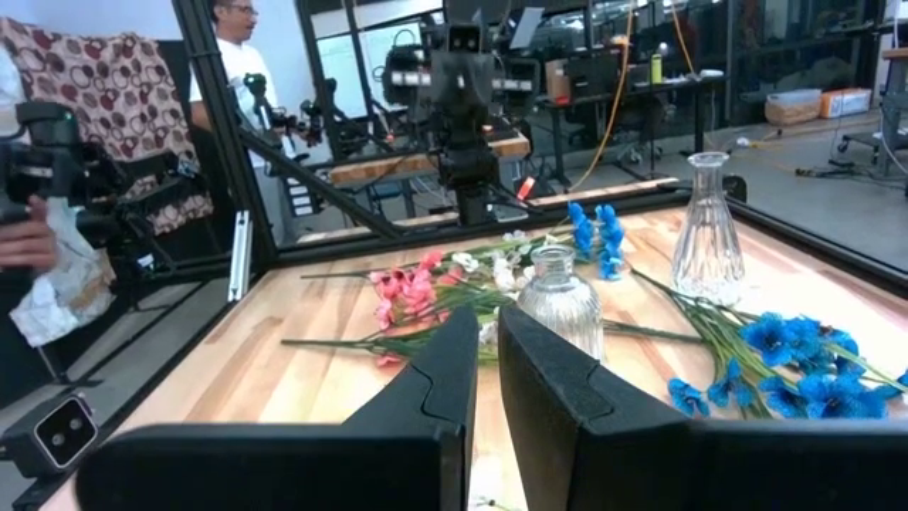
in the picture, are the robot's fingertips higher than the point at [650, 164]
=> no
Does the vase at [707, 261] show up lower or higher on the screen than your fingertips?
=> higher
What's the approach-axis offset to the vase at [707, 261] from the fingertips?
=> around 0.271 meters
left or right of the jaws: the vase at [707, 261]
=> right
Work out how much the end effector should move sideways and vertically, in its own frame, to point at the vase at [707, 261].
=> right by 0.213 meters; down by 0.091 meters
